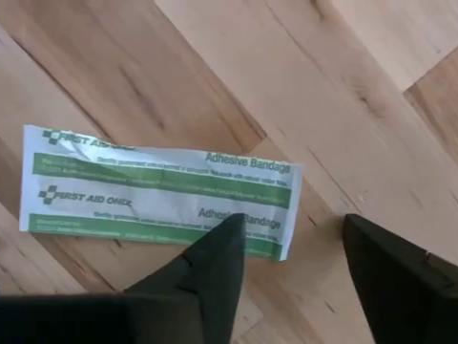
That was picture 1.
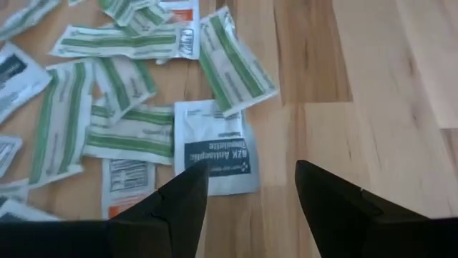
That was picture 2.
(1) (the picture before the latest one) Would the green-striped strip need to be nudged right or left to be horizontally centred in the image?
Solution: Right.
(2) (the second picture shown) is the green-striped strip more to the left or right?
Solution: Left.
